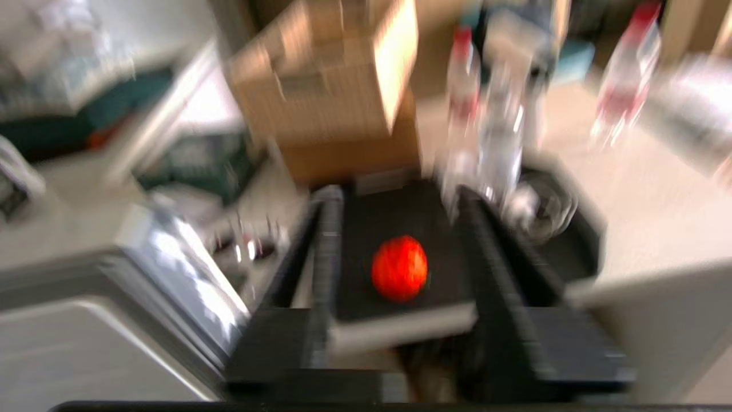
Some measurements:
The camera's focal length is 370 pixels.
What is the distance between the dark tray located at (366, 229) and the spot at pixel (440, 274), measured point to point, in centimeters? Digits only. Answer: 16.7
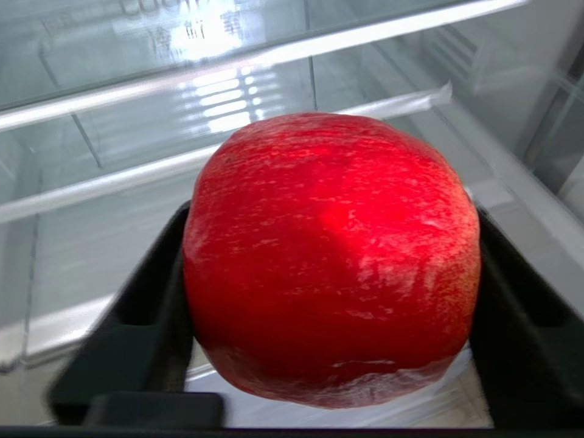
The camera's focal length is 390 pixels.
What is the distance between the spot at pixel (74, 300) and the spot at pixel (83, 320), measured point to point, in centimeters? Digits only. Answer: 2.0
